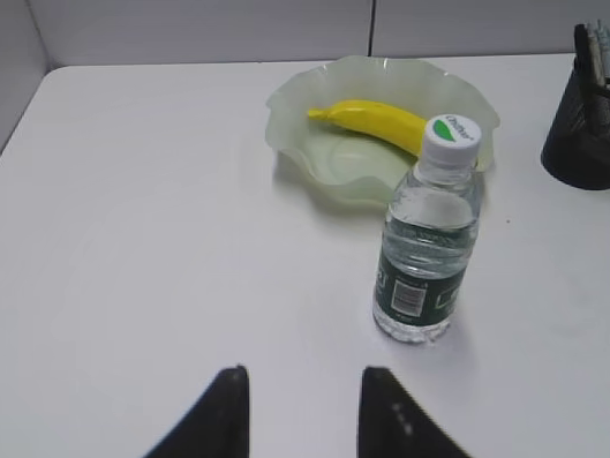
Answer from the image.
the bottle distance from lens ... 333 mm
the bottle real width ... 54 mm
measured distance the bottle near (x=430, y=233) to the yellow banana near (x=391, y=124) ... 242 mm
